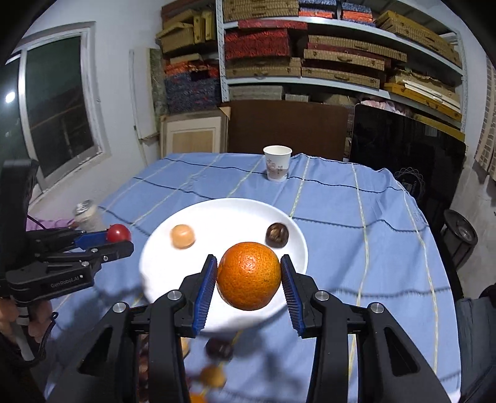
Question: Towing the orange fruit at pixel column 248, row 272 and the dark purple-brown fruit at pixel column 278, row 234 away from the lens together, is the dark purple-brown fruit at pixel column 278, row 234 the trailing one?
Answer: no

Question: If a sensor reports each object's distance from the lens in meters, which reading would be lower, the dark purple-brown fruit at pixel column 278, row 234 or the orange fruit at pixel column 248, row 272?
Answer: the orange fruit

